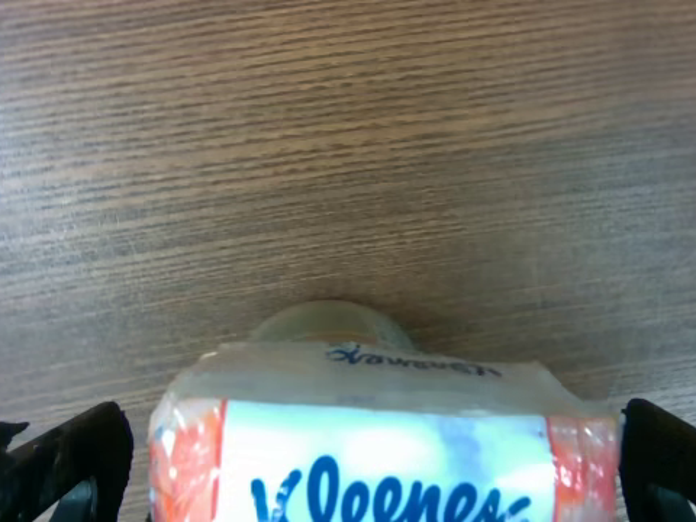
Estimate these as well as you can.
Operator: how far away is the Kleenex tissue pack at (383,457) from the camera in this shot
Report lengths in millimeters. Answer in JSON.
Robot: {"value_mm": 55}
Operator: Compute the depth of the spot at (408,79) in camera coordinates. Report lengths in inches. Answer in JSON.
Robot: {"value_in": 6.0}
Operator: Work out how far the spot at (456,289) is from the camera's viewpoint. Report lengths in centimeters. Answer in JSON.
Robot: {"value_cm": 16.2}
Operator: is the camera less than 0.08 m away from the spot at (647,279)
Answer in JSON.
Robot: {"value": false}
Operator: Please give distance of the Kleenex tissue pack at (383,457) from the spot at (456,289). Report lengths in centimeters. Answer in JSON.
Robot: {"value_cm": 11.2}
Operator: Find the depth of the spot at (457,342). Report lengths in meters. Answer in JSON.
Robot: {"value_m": 0.164}
